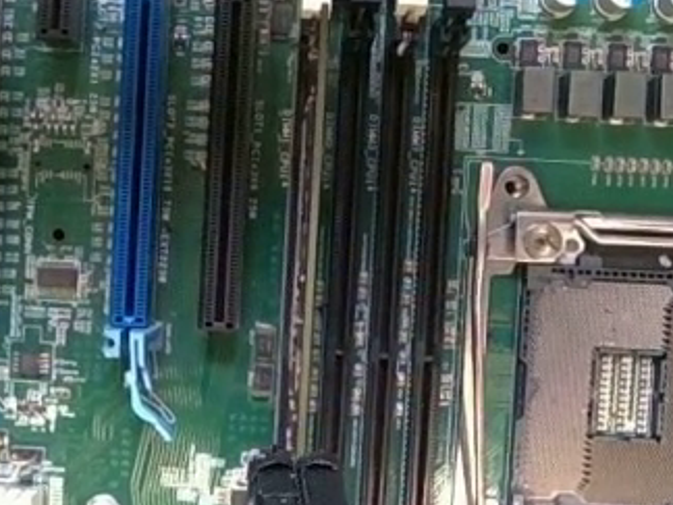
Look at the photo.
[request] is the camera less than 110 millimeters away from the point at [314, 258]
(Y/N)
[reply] N.
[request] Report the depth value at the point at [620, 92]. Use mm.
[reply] ~195 millimeters.
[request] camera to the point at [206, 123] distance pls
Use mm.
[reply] ~192 millimeters.
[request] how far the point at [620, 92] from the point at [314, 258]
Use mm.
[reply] ~79 millimeters.
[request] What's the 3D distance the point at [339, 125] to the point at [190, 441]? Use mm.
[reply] ~83 millimeters.
